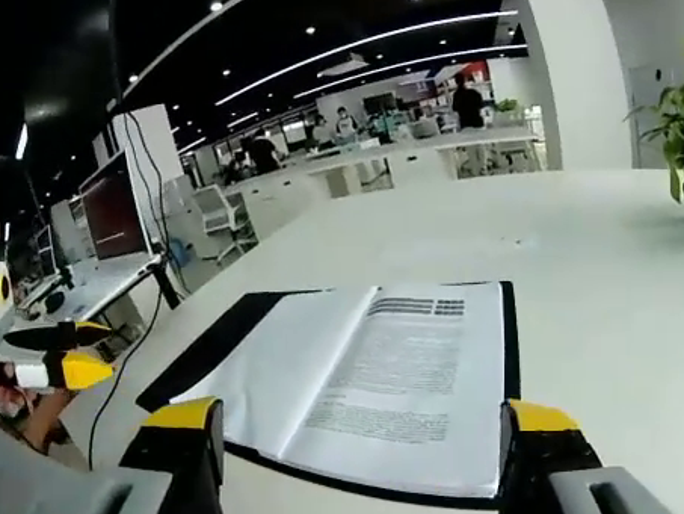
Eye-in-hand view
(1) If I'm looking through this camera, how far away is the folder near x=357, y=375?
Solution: 31.8 centimeters
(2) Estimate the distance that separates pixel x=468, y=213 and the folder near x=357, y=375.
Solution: 53.8 centimeters
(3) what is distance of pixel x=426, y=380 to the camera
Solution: 28.5 centimeters
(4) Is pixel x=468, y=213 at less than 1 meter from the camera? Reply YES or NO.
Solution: YES
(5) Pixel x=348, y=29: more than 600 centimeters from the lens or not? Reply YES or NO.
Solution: NO
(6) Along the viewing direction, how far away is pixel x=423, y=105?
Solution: 465.7 centimeters
